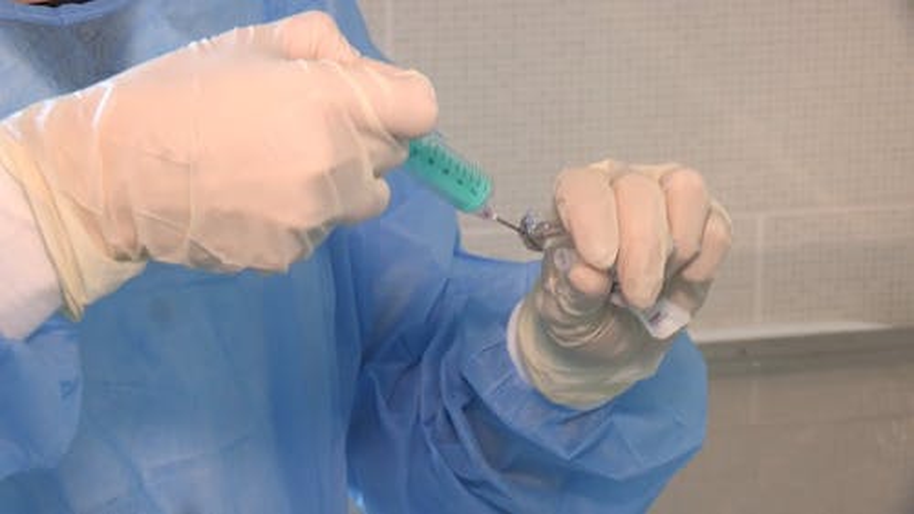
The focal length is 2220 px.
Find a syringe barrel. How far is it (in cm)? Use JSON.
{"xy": [448, 174], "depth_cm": 102.5}
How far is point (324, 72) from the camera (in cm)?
93.6
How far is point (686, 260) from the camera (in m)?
1.060
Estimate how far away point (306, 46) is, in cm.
96.5
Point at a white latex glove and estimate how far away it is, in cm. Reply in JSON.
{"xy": [626, 249], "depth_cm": 102.2}
